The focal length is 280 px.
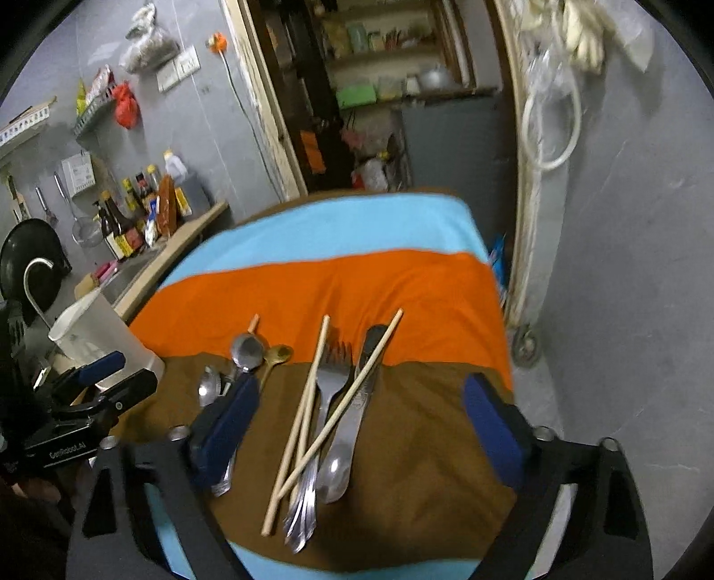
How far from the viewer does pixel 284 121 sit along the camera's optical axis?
0.658 meters

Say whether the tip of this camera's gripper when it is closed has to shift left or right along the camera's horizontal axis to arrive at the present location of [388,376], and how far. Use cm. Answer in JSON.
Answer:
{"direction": "right", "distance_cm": 2.2}

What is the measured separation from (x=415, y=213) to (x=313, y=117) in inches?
50.85

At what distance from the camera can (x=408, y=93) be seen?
1.387 meters

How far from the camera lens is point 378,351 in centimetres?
22.3

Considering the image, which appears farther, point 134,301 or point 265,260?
point 134,301

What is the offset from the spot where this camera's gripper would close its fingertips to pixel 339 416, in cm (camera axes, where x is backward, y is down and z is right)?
(-5.5, 4.6, -1.5)

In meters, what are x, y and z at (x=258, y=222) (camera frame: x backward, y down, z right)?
(-0.481, -0.148, -0.190)

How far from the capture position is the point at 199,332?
0.980 ft

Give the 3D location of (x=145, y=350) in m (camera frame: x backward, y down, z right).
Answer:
(-0.254, 0.060, -0.258)

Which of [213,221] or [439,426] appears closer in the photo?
[439,426]

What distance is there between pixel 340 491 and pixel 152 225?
93.8cm

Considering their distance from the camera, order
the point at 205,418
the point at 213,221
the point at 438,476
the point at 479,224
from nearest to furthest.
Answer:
the point at 205,418, the point at 438,476, the point at 213,221, the point at 479,224

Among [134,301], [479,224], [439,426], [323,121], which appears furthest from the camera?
[323,121]

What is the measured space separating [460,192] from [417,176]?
20.3 cm

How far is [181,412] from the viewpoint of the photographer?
0.695 ft

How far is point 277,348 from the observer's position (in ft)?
0.833

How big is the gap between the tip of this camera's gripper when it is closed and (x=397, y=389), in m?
0.080

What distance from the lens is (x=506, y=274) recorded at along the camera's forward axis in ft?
3.457

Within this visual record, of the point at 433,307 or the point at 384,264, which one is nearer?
the point at 433,307

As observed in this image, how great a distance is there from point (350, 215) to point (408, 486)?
363 mm

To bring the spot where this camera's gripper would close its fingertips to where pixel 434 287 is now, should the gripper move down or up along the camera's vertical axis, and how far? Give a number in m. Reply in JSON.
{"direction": "up", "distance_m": 0.049}

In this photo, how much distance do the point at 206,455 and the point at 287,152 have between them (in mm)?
806

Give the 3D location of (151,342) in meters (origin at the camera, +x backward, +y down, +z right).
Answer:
(-0.311, 0.061, -0.299)

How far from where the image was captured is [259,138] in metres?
0.642

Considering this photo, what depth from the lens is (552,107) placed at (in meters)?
0.429

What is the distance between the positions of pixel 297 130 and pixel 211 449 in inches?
35.92
